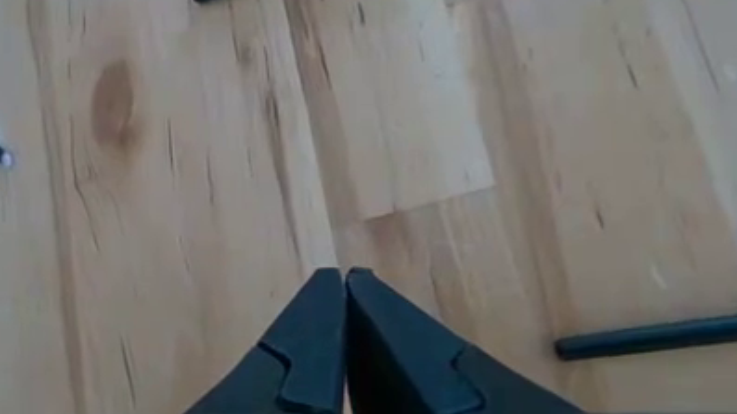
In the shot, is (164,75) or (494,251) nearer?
(494,251)

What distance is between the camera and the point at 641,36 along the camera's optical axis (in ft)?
0.49

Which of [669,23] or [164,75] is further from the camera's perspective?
[164,75]

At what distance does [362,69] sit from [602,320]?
0.283 ft

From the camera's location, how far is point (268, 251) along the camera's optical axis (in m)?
0.17

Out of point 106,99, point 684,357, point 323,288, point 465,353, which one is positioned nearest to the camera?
point 465,353

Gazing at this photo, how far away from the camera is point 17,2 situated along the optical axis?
0.21m

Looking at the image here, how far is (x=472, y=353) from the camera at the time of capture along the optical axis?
75 mm

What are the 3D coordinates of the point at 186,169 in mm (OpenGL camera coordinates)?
(-55, 11, -178)

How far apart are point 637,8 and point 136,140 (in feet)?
0.47

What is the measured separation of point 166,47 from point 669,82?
0.14 meters

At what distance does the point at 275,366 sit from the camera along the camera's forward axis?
6.8 centimetres

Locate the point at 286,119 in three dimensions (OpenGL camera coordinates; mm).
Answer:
(-24, 25, -171)

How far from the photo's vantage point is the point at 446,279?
15.2 centimetres

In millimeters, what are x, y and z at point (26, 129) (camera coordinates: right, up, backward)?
(-120, 27, -198)

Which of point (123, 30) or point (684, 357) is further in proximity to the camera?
point (123, 30)

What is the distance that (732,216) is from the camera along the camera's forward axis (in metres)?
0.14

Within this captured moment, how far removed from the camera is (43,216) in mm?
190

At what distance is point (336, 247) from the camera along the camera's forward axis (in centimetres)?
16.1

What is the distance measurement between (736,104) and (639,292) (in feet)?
0.15

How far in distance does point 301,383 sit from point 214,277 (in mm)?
111

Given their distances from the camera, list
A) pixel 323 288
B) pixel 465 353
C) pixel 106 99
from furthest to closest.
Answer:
pixel 106 99 → pixel 323 288 → pixel 465 353

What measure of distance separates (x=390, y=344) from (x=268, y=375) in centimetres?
1.7
